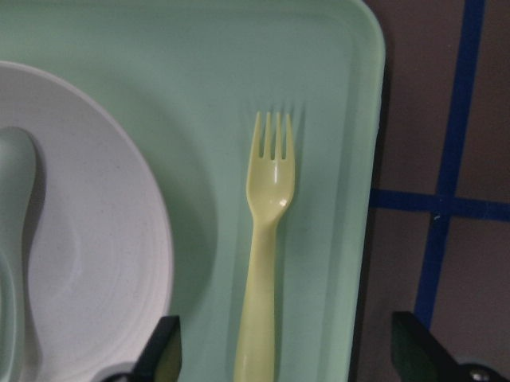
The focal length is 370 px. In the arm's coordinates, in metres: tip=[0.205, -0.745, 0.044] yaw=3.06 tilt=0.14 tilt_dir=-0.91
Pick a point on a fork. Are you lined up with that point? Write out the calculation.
Fork: pixel (269, 182)
Going straight down, the gripper lands at: (286, 298)
Offset right in the image ~ -0.007 m
Offset up in the image ~ 0.064 m
Image right, in the arm's axes = (cos(yaw), sin(yaw)) = (cos(3.06), sin(3.06)) = (-0.997, 0.082)
Image up, in the arm's axes = (-sin(yaw), cos(yaw)) = (-0.082, -0.997)
Move = offset right * image right + offset up * image up = -0.007 * (-0.997, 0.082) + 0.064 * (-0.082, -0.997) = (0.002, -0.064) m
New position = tip + move = (0.205, -0.745) + (0.002, -0.064) = (0.207, -0.809) m
Distance to move = sqrt(0.002**2 + (-0.064)**2) = 0.064 m
Lined up (within 0.02 m)? 0.064 >= 0.02, so no
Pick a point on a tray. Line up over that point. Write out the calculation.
Tray: pixel (183, 72)
Going straight down, the gripper lands at: (286, 298)
Offset right in the image ~ -0.052 m
Offset up in the image ~ 0.124 m
Image right, in the arm's axes = (cos(yaw), sin(yaw)) = (cos(3.06), sin(3.06)) = (-0.997, 0.082)
Image up, in the arm's axes = (-sin(yaw), cos(yaw)) = (-0.082, -0.997)
Move = offset right * image right + offset up * image up = -0.052 * (-0.997, 0.082) + 0.124 * (-0.082, -0.997) = (0.042, -0.128) m
New position = tip + move = (0.205, -0.745) + (0.042, -0.128) = (0.247, -0.873) m
Distance to move = sqrt(0.042**2 + (-0.128)**2) = 0.135 m
Already lined up (within 0.02 m)? 0.135 >= 0.02, so no
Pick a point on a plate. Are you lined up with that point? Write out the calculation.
Plate: pixel (98, 255)
Going straight down, the gripper lands at: (286, 298)
Offset right in the image ~ -0.103 m
Offset up in the image ~ 0.026 m
Image right, in the arm's axes = (cos(yaw), sin(yaw)) = (cos(3.06), sin(3.06)) = (-0.997, 0.082)
Image up, in the arm's axes = (-sin(yaw), cos(yaw)) = (-0.082, -0.997)
Move = offset right * image right + offset up * image up = -0.103 * (-0.997, 0.082) + 0.026 * (-0.082, -0.997) = (0.101, -0.034) m
New position = tip + move = (0.205, -0.745) + (0.101, -0.034) = (0.306, -0.779) m
Distance to move = sqrt(0.101**2 + (-0.034)**2) = 0.107 m
Lined up (within 0.02 m)? 0.107 >= 0.02, so no
